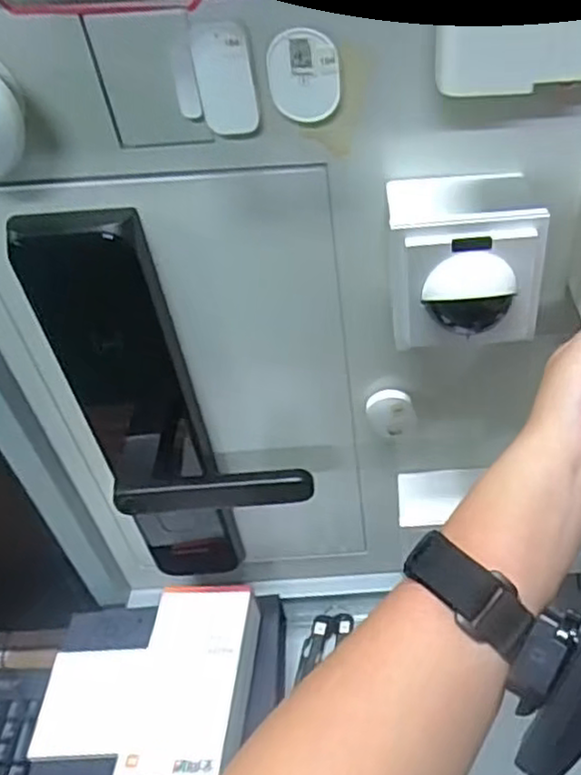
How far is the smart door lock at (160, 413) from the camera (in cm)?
49.6
